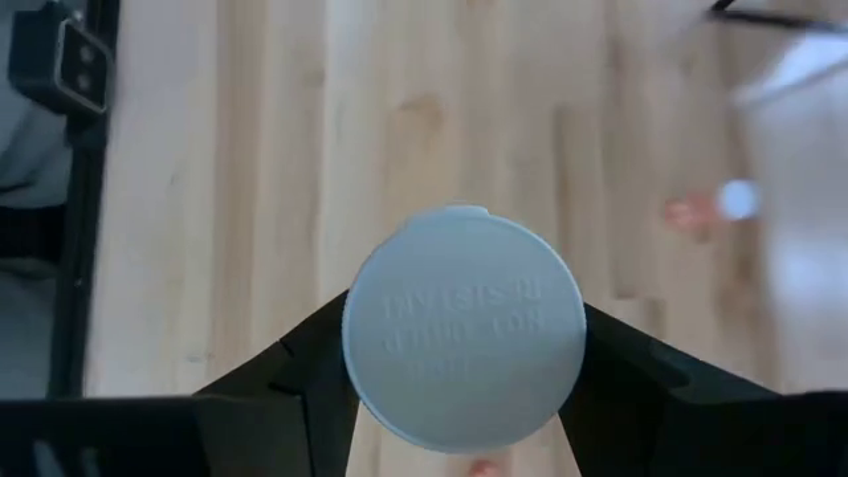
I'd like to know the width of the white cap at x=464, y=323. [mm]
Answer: 45
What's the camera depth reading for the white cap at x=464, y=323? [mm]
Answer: 80
